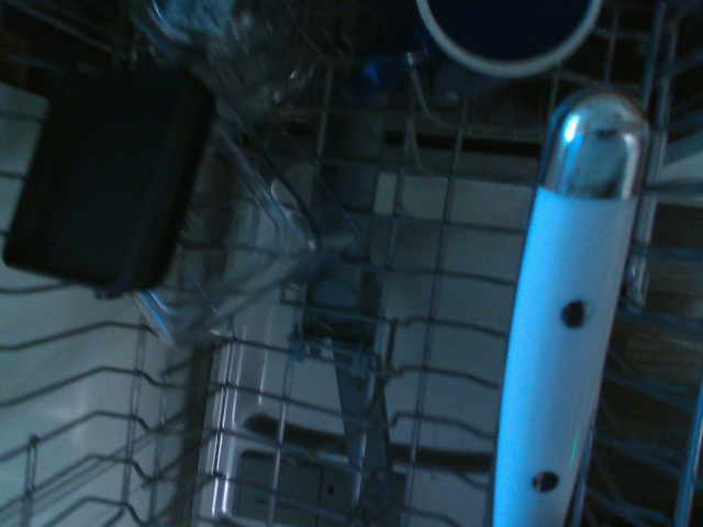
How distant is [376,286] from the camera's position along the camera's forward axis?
41.2 centimetres

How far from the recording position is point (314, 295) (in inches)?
16.21

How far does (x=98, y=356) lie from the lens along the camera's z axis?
1.594 ft

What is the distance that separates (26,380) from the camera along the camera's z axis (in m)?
0.423

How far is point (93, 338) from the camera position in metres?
0.477

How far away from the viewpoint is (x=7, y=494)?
0.427 m

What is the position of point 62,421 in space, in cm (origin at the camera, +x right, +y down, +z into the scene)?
(-19.8, 10.7, 46.1)

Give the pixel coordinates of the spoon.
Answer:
(570,309)

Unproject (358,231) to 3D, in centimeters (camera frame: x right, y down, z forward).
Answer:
(0.5, -2.1, 40.4)

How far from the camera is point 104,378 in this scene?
1.628 feet

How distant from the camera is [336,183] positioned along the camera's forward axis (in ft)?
1.331
